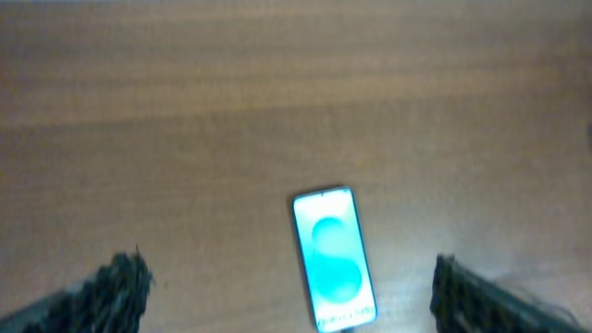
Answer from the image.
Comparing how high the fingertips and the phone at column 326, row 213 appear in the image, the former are lower.
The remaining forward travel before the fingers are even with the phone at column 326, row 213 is 22.7 centimeters.
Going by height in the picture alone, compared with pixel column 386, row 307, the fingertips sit higher.
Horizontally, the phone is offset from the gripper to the right.
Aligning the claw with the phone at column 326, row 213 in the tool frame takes 3.5 centimeters to the right and 13.4 centimeters down.
